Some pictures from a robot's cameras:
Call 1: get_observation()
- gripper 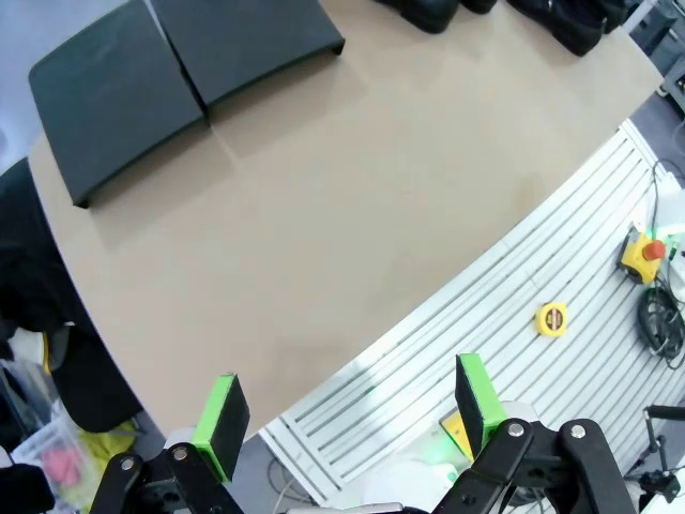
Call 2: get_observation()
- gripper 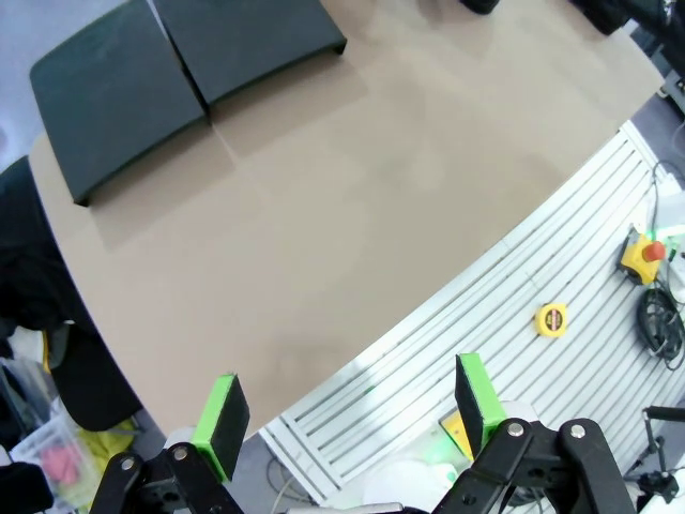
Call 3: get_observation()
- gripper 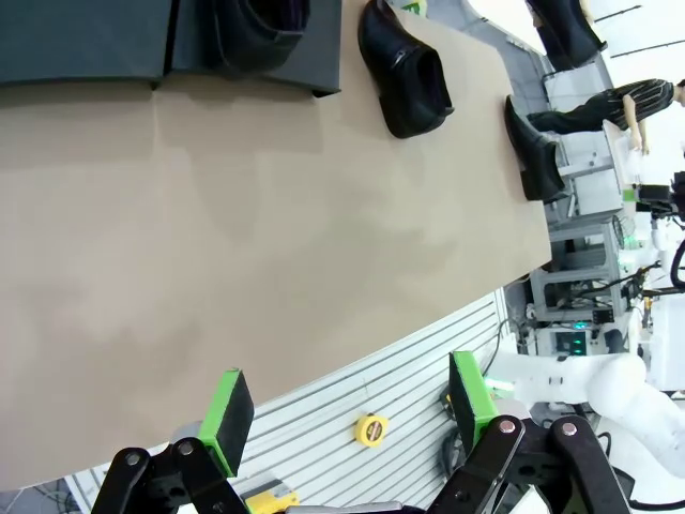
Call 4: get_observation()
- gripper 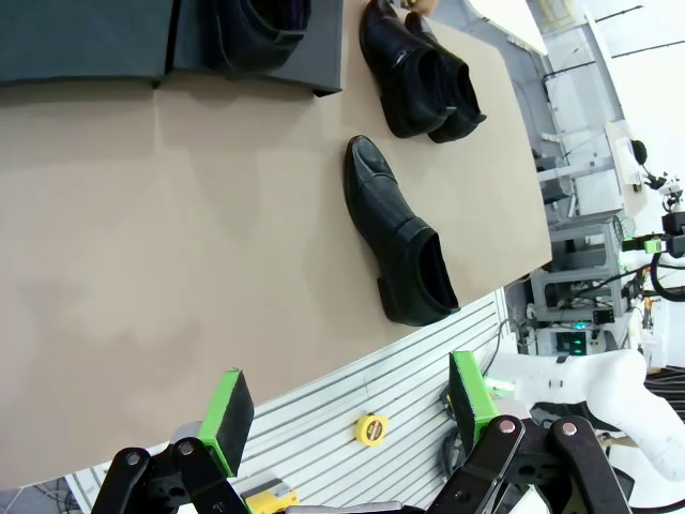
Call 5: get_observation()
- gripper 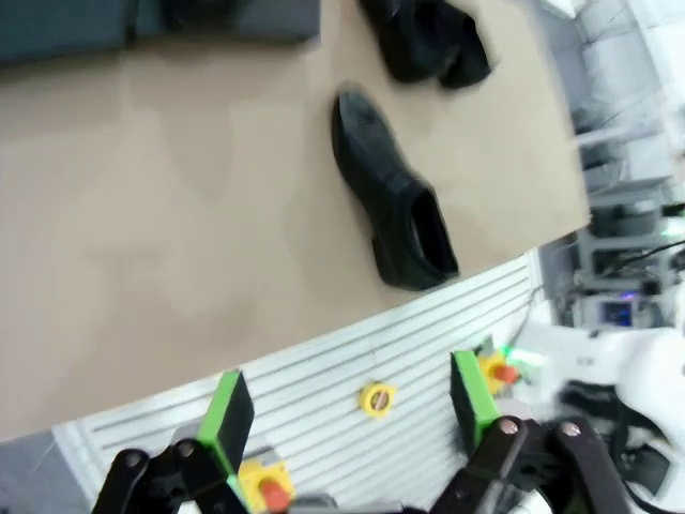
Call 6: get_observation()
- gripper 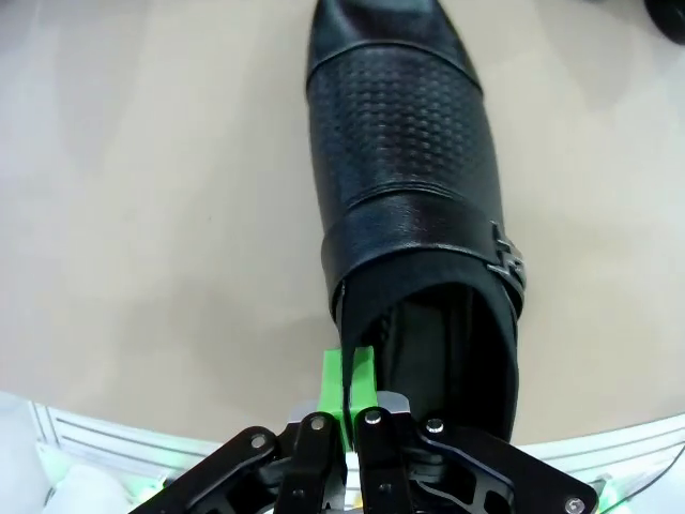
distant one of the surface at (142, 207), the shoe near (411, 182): the surface at (142, 207)
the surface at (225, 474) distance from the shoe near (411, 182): 11 centimeters
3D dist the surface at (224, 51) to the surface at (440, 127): 13 centimeters
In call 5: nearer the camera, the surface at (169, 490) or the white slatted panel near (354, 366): the surface at (169, 490)
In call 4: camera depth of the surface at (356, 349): 52 centimeters
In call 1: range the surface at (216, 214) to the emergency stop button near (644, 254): 77 centimeters
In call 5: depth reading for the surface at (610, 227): 238 centimeters
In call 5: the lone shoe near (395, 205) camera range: 42 centimeters
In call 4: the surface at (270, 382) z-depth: 43 centimeters
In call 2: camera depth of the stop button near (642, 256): 61 centimeters
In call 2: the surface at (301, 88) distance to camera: 54 centimeters
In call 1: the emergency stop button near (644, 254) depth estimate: 60 centimeters
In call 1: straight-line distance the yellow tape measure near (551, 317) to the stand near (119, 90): 77 centimeters
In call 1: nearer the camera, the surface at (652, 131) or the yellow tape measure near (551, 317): the yellow tape measure near (551, 317)
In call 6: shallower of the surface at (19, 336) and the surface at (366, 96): the surface at (366, 96)
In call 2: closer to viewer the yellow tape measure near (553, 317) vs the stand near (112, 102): the stand
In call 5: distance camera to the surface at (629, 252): 226 centimeters
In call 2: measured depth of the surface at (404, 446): 59 centimeters
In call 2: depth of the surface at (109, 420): 91 centimeters
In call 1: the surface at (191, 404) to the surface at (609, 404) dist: 75 centimeters
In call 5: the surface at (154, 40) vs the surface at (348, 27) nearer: the surface at (154, 40)
